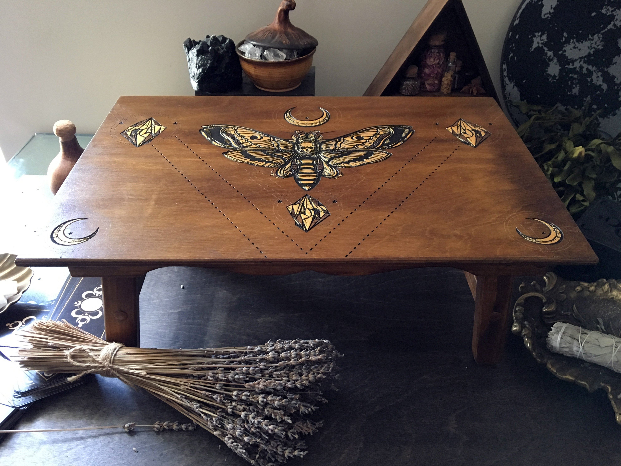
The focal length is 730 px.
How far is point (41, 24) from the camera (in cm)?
110.7
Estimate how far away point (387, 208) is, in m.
0.77
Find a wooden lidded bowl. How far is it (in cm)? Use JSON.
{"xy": [276, 71], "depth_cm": 99.5}
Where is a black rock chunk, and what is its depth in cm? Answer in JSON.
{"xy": [213, 64], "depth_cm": 99.1}
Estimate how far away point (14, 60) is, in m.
1.14
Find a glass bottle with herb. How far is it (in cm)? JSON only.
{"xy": [433, 62], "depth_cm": 102.2}
